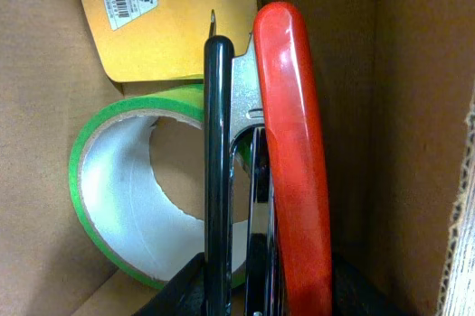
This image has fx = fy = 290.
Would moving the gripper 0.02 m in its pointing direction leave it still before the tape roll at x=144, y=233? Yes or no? Yes
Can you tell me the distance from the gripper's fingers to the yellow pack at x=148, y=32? 0.112 m
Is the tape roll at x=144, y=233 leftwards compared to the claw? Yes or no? Yes
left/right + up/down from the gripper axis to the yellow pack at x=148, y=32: Left 0.054 m / up 0.068 m
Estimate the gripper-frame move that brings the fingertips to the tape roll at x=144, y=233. Left 0.062 m / down 0.022 m / forward 0.043 m
